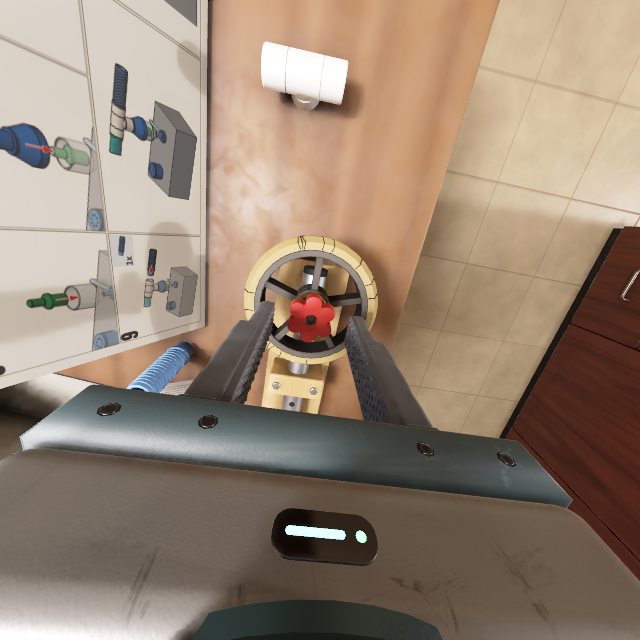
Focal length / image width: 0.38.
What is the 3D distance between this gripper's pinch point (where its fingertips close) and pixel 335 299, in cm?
4.8

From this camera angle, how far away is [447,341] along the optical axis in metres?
1.312

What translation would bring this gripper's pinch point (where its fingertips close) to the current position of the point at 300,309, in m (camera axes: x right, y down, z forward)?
(-0.008, -0.010, -0.001)

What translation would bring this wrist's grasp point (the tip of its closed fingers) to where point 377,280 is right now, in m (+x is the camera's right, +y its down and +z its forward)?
(0.077, -0.050, 0.111)

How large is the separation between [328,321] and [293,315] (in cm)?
2.8

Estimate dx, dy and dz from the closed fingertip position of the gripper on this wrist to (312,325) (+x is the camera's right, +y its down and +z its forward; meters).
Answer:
(0.001, 0.002, 0.005)

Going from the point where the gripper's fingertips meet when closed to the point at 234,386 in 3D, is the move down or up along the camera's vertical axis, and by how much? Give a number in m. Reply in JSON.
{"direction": "down", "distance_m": 0.023}

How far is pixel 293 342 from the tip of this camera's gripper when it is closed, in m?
0.067

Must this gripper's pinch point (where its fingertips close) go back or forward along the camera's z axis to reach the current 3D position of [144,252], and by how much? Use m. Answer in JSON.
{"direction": "forward", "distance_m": 0.033}

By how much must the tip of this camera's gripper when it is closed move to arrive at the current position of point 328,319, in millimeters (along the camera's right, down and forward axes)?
(14, -3, 3)

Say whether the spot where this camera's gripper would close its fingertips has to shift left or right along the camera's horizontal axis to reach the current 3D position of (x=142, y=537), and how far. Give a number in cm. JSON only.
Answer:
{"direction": "left", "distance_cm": 2.1}

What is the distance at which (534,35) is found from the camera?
90.3cm

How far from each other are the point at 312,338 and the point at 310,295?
3.5 cm

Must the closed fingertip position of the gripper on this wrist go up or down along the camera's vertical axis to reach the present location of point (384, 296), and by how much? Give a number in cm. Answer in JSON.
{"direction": "up", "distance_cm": 3.1}

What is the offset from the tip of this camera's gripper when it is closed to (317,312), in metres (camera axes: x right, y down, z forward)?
(0.005, -0.008, 0.000)

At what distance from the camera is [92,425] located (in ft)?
0.198

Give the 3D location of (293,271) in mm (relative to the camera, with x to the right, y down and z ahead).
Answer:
(-30, -56, 302)

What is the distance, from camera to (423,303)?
123.8 centimetres

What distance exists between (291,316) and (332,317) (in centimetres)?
3.4

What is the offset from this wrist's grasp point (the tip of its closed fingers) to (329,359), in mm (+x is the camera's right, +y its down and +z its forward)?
(17, 37, 51)
